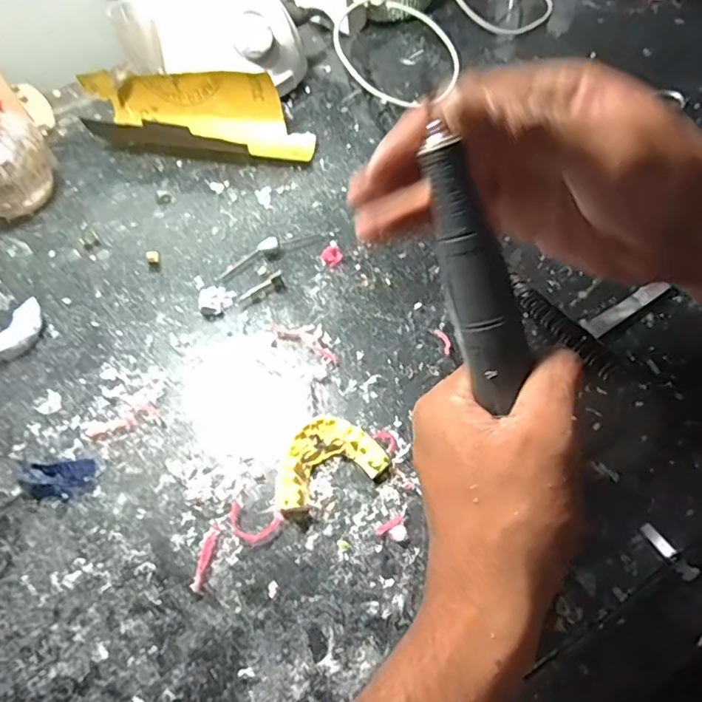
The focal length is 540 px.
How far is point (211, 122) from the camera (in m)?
0.43
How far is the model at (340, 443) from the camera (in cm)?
29.7
